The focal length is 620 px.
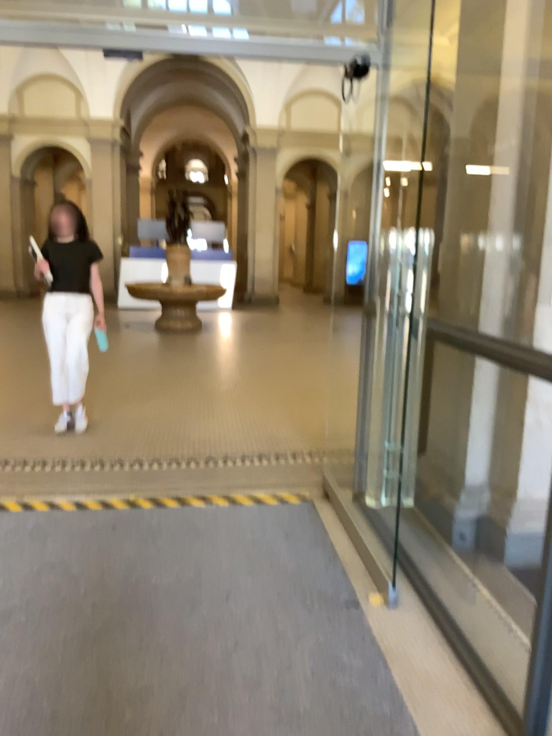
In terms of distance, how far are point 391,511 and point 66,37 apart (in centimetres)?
285

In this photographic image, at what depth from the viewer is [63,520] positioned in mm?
3346

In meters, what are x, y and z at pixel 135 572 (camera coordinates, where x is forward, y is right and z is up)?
(2.80, -0.64, -0.93)

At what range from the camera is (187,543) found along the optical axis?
3090 millimetres

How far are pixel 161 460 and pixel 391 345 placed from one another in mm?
2295

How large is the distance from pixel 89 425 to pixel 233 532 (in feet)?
6.98

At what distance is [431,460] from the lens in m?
3.59

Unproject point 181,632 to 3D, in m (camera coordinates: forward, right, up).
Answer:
(2.36, -0.37, -1.02)

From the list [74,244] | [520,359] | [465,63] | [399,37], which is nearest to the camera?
[520,359]

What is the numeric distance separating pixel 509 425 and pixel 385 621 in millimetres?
1156

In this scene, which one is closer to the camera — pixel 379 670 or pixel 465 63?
pixel 379 670

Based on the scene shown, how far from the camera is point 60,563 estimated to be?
2875 millimetres

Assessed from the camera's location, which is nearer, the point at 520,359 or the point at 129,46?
the point at 520,359

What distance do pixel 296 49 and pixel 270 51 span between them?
14 centimetres

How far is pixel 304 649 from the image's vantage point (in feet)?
7.48

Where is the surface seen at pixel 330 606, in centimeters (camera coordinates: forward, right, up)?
(256, 22, -100)

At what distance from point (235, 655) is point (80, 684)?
0.53m

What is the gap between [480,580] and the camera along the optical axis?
2.83 m

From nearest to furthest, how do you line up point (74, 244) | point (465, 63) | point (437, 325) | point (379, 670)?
1. point (379, 670)
2. point (437, 325)
3. point (465, 63)
4. point (74, 244)

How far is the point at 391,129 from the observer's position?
3.39 m

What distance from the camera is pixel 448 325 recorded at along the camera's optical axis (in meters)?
2.46

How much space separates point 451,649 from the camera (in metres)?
2.30

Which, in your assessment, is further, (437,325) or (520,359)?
(437,325)
